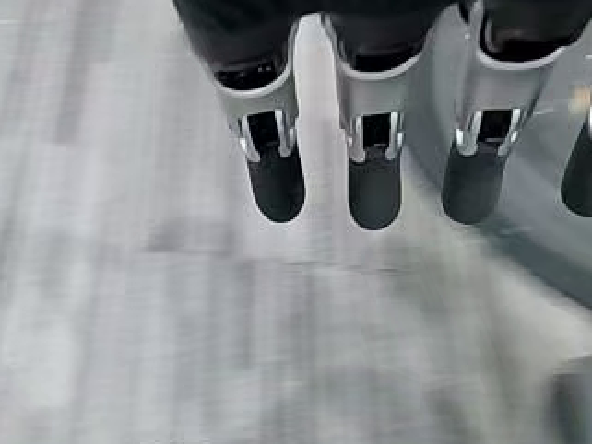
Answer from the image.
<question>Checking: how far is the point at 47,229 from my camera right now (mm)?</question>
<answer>613 mm.</answer>
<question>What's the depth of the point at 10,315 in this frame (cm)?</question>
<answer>57.1 cm.</answer>
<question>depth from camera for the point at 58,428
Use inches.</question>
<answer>21.4 in.</answer>
